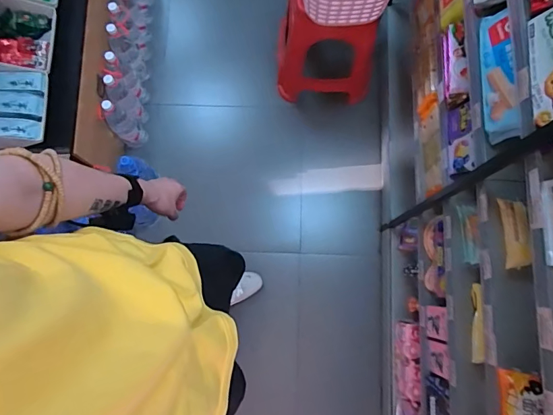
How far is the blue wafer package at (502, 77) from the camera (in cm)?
82.9
